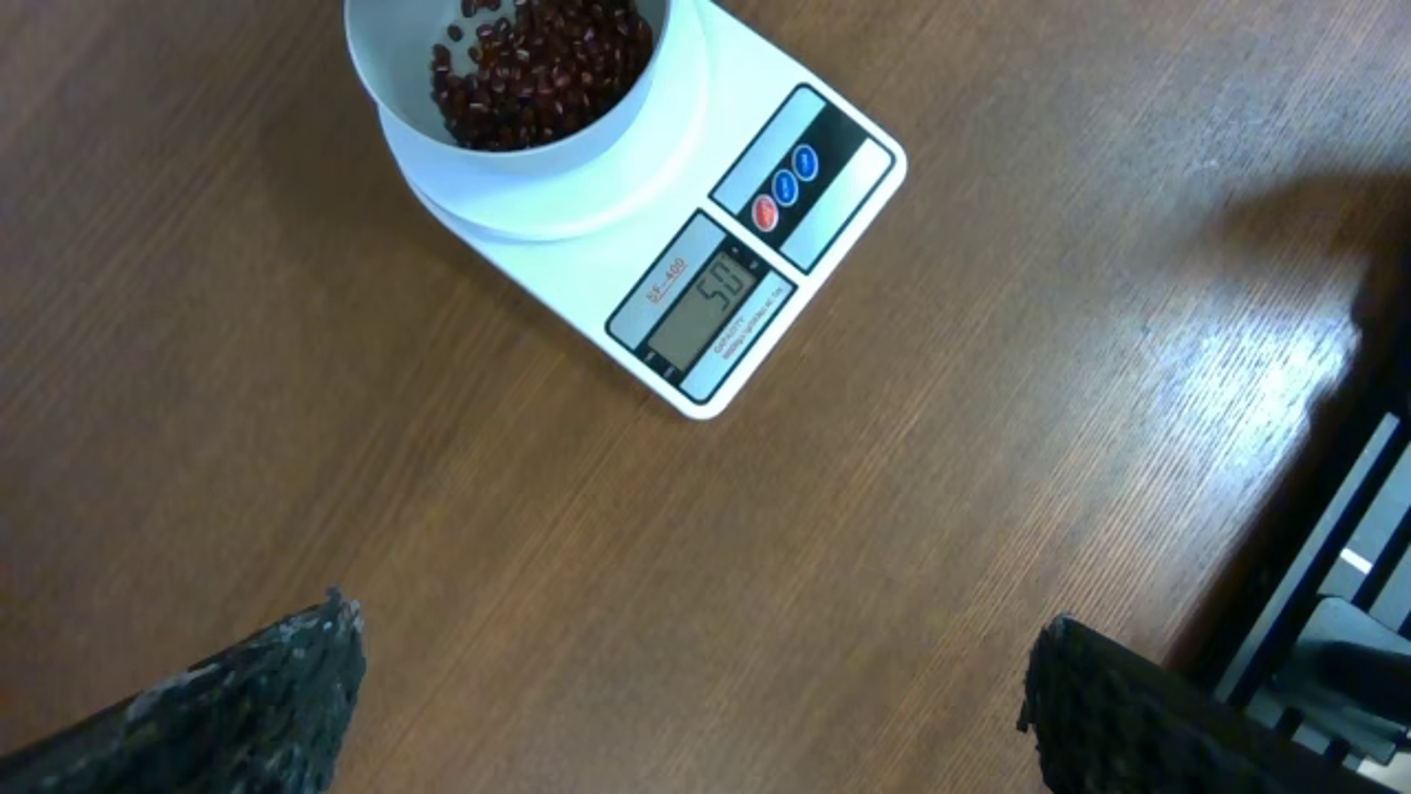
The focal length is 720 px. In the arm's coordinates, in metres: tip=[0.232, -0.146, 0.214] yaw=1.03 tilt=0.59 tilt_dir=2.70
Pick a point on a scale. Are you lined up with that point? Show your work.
Scale: at (677, 243)
Where the gripper would land: (738, 541)
Offset right in the picture ≈ -0.026 m
Offset up in the picture ≈ 0.129 m
Picture right, in the arm's axes = (cos(yaw), sin(yaw)) = (cos(1.03), sin(1.03)) = (0.515, 0.857)
Picture up, in the arm's axes = (-sin(yaw), cos(yaw)) = (-0.857, 0.515)
Move = offset right × picture right + offset up × picture up = -0.026 × (0.515, 0.857) + 0.129 × (-0.857, 0.515) = (-0.124, 0.044) m
Goal = tip + move = (0.232, -0.146) + (-0.124, 0.044) = (0.108, -0.102) m
Length of the move = √((-0.124)² + 0.044²) = 0.132 m
Lined up (within 0.02 m)? 0.132 ≥ 0.02, so no
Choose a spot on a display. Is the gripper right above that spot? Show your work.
Display: at (717, 294)
Where the gripper would land: (738, 541)
Offset right in the picture ≈ -0.009 m
Offset up in the picture ≈ 0.106 m
Picture right, in the arm's axes = (cos(yaw), sin(yaw)) = (cos(1.03), sin(1.03)) = (0.515, 0.857)
Picture up, in the arm's axes = (-sin(yaw), cos(yaw)) = (-0.857, 0.515)
Move = offset right × picture right + offset up × picture up = -0.009 × (0.515, 0.857) + 0.106 × (-0.857, 0.515) = (-0.095, 0.047) m
Goal = tip + move = (0.232, -0.146) + (-0.095, 0.047) = (0.137, -0.099) m
Length of the move = √((-0.095)² + 0.047²) = 0.106 m
Lined up (within 0.02 m)? 0.106 ≥ 0.02, so no
